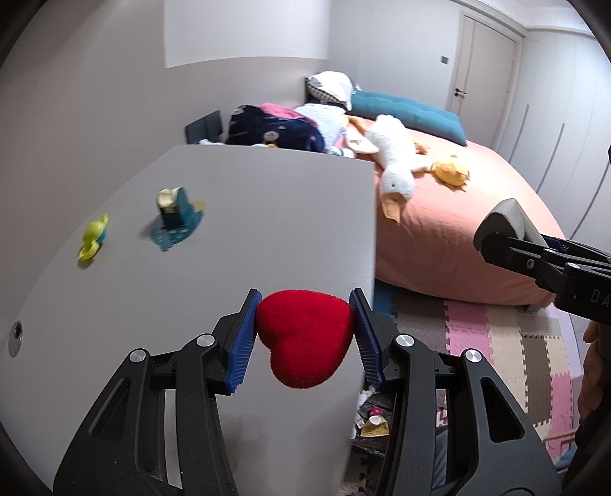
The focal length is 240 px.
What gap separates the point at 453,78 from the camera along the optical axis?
1.96 meters

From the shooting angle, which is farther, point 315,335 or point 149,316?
point 149,316

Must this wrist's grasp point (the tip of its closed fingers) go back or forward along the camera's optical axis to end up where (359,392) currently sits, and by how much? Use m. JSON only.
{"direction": "forward", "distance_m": 0.030}

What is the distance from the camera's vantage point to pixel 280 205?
1.079ft

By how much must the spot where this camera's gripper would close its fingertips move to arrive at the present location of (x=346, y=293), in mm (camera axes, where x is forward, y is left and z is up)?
(101, -39, -16)

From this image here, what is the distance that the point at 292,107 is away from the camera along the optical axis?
4.535ft

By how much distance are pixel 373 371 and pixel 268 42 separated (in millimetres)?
1225

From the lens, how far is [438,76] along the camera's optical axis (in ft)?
6.61

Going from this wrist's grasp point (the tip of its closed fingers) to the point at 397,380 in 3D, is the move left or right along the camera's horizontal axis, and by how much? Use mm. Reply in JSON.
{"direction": "right", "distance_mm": 30}

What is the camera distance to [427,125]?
1594 mm

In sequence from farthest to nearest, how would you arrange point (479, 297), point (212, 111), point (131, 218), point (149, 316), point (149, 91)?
point (479, 297) > point (212, 111) > point (149, 91) > point (131, 218) > point (149, 316)

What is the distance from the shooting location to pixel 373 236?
0.29 m

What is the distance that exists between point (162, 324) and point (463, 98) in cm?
347.2

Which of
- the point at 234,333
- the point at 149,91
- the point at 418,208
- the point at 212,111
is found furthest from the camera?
the point at 418,208

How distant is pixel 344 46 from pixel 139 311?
10.124ft

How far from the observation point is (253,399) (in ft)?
0.50

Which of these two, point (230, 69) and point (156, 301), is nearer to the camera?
point (156, 301)

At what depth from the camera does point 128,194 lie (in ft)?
1.15

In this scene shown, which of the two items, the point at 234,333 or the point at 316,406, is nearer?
the point at 234,333

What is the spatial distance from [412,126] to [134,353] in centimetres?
208.4

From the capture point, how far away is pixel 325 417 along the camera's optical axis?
14.5 cm

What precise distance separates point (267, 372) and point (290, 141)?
0.59m

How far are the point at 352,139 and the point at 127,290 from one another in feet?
3.55

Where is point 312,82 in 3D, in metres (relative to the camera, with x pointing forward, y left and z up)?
(1.517, -0.042, 1.237)

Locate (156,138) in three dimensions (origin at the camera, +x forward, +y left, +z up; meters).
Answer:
(0.436, 0.358, 0.249)

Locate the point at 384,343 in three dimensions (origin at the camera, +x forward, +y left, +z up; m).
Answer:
(0.077, -0.028, -0.037)

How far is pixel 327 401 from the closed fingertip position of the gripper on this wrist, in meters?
0.10
